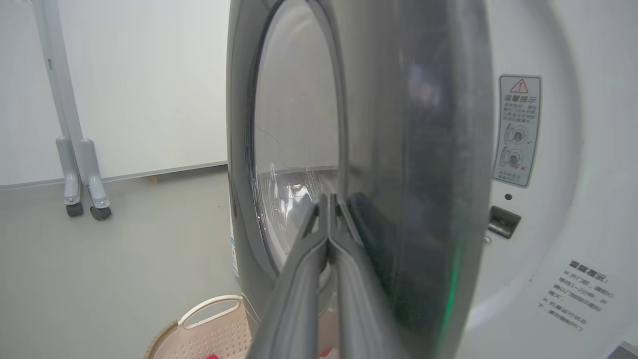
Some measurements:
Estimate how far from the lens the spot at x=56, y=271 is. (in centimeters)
about 62.0 centimeters
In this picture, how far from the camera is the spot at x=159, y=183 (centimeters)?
about 116.5 centimeters
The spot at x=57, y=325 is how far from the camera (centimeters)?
about 49.4 centimeters
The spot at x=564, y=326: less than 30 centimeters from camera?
yes
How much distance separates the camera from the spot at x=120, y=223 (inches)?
about 33.6 inches
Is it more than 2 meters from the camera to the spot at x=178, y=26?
no
